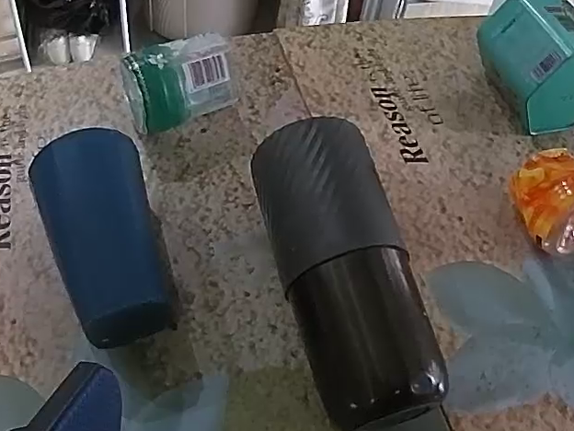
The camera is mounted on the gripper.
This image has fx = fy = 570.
Someone named the side of the dark blue cup at pixel column 101, row 231 that the orange jar at pixel column 561, row 203 is on and got it wrong. Which side did they name, left or right?
left
From which side of the photo should a sideways-moving cover start so that the tall black flask at pixel column 345, row 277 stays visible longer than the dark blue cup at pixel column 101, row 231, right or left?
left
To give the green-lidded jar at pixel column 179, row 79 more sideways clearance from the orange jar at pixel column 561, row 203, which way should the green-lidded jar at pixel column 179, row 79 be slid in the image, right or left?
left
With x counting up from the image's left edge, would assigning the green-lidded jar at pixel column 179, row 79's x to the tall black flask at pixel column 345, row 277 by mistake give an x that is too small or too large?
too small
The teal hexagonal tin at pixel column 547, row 70 lands on which side, left or right, if the image is flipped side-to-side?
left
Taking the top-left corner as the origin, which would have the maximum y pixel coordinate, the green-lidded jar at pixel column 179, row 79 or the orange jar at pixel column 561, row 203?
the orange jar
